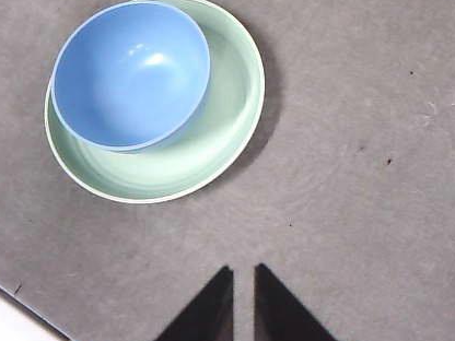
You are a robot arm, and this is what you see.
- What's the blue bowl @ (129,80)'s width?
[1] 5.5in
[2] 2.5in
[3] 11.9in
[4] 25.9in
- [1] 5.5in
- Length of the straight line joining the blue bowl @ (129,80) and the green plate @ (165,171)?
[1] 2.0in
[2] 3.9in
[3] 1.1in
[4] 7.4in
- [2] 3.9in
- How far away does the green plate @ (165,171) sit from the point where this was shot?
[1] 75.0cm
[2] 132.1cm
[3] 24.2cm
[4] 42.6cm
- [4] 42.6cm
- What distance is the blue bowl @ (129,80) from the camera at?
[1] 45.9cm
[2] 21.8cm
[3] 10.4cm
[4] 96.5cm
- [1] 45.9cm
